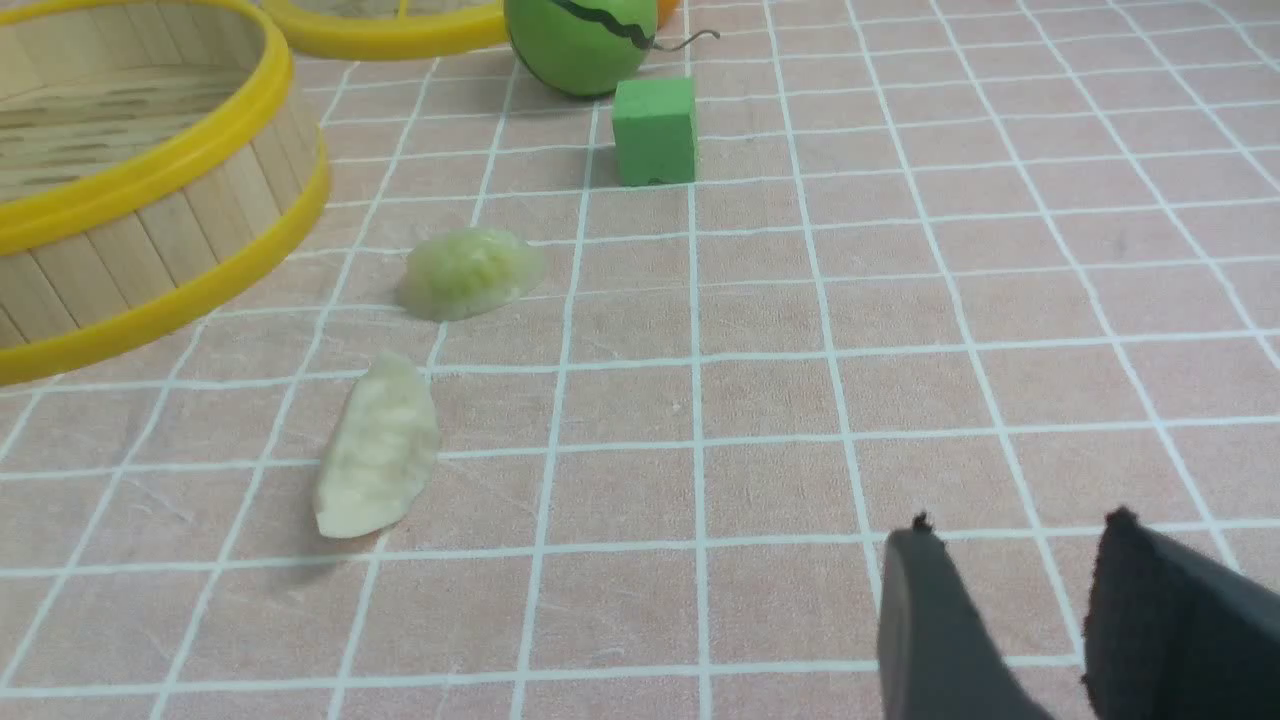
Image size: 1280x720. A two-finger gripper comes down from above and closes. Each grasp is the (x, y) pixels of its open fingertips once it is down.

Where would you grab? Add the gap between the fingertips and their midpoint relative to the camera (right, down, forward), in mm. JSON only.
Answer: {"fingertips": [[402, 262], [524, 294]], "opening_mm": 59, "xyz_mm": [-78, -39, 358]}

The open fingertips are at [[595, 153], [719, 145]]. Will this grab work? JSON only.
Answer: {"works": true}

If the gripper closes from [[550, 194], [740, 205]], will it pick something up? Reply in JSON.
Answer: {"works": false, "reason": "misses"}

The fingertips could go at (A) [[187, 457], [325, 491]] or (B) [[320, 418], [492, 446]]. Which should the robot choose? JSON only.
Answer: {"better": "B", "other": "finger_hits_object"}

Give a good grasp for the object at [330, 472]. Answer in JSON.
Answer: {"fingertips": [[322, 433], [462, 469]]}

